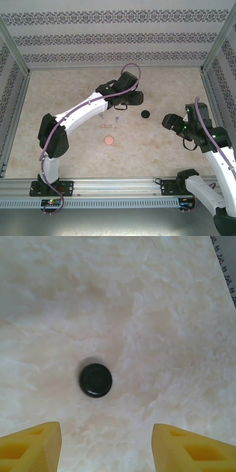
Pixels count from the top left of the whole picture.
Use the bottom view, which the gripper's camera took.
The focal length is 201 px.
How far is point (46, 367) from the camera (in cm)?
27.4
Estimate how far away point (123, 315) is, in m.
0.337
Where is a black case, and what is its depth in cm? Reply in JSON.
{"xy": [95, 380], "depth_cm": 27.9}
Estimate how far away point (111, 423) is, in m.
0.295
